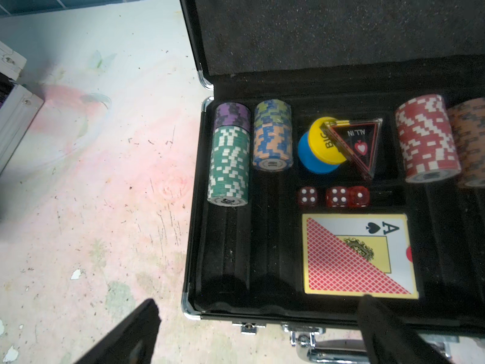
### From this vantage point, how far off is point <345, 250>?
17.3 cm

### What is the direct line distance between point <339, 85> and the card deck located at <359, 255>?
15.6 cm

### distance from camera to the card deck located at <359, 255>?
17.1 cm

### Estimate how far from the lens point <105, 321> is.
21.8 cm

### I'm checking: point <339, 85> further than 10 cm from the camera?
yes

